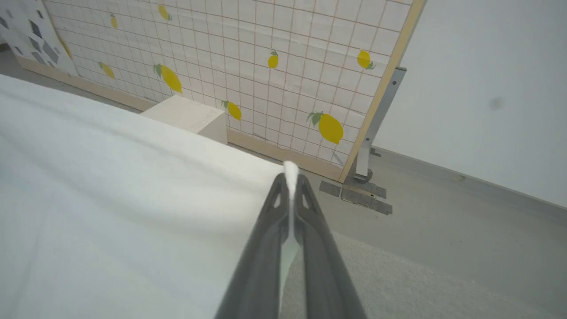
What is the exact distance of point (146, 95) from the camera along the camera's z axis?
2.878ft

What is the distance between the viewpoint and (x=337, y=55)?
0.54 meters

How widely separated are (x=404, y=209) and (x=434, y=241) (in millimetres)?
122

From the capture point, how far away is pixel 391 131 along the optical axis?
788 mm

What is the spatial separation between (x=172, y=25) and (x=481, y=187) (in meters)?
1.19

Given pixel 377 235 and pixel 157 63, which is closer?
pixel 377 235

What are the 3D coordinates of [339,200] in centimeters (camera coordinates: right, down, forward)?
(18.3, 13.8, 73.7)

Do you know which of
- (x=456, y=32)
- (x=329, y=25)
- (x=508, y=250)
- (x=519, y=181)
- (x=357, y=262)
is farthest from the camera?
(x=519, y=181)

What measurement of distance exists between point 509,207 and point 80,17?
1.73 m

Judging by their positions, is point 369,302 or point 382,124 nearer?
point 369,302

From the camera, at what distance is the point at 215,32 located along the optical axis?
610 mm

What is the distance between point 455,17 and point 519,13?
0.451 ft

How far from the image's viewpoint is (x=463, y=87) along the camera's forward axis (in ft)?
2.06

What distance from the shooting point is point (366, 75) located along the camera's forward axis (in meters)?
0.54

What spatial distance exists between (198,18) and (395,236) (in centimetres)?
85.4

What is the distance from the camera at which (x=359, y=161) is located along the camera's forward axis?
0.77 m

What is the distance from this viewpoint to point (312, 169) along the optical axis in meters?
0.79

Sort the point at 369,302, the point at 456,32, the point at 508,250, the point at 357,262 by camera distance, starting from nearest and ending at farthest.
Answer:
the point at 369,302 < the point at 357,262 < the point at 456,32 < the point at 508,250

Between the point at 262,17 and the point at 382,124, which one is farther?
the point at 382,124

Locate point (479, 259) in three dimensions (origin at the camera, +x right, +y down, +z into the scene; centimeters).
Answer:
(57.3, 29.6, 62.7)

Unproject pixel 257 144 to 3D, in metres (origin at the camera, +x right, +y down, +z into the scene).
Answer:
(-0.100, -0.053, 0.815)

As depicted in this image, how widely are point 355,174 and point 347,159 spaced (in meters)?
0.06

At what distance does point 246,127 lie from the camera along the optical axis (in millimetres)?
786
